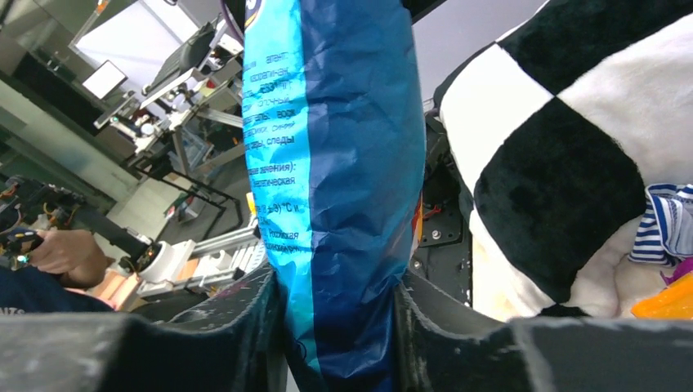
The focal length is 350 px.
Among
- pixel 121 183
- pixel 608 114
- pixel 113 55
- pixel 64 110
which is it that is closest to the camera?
pixel 608 114

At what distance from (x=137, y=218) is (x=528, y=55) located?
14.201 ft

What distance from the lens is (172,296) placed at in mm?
915

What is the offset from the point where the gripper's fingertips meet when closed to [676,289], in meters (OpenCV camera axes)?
(0.228, 0.041, 0.088)

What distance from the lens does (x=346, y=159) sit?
0.090 metres

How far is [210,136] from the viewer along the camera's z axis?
3341 millimetres

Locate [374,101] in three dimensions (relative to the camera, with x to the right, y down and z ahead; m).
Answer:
(0.007, -0.025, 0.092)

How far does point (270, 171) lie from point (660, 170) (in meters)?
0.369

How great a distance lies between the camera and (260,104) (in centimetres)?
9.6

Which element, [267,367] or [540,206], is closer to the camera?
[267,367]

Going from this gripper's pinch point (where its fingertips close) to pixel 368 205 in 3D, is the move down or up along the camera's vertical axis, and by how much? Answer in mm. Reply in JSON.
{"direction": "up", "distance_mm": 19}

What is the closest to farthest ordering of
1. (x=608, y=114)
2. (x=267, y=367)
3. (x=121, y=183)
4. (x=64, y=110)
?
(x=267, y=367) → (x=608, y=114) → (x=64, y=110) → (x=121, y=183)

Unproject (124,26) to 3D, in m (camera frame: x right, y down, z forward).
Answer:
(-1.972, -1.526, 3.097)

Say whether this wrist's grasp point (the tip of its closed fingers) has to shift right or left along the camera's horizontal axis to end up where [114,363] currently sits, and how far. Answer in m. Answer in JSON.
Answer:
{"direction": "left", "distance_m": 0.018}

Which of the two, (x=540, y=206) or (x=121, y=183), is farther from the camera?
(x=121, y=183)

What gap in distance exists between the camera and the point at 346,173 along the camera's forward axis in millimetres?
90

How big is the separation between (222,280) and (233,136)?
8.872 feet

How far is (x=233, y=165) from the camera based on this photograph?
3.681 meters

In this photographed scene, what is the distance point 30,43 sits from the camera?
3538 millimetres

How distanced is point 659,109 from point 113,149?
16.547 ft

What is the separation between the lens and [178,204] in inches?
135.32

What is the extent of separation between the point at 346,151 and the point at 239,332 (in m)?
0.049

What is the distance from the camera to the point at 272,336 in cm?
9.0

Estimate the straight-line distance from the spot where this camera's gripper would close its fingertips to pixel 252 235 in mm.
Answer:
734

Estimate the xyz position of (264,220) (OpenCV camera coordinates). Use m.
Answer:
(-0.023, 0.006, 0.100)

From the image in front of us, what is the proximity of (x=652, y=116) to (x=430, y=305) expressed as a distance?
335 millimetres

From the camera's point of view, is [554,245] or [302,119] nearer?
[302,119]
